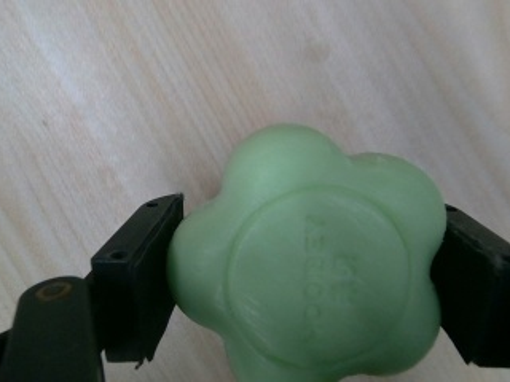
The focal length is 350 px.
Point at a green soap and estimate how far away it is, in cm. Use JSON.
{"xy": [300, 258], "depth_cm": 6.5}
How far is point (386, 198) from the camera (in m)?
0.068
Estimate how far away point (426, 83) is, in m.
0.122
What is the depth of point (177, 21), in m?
0.115
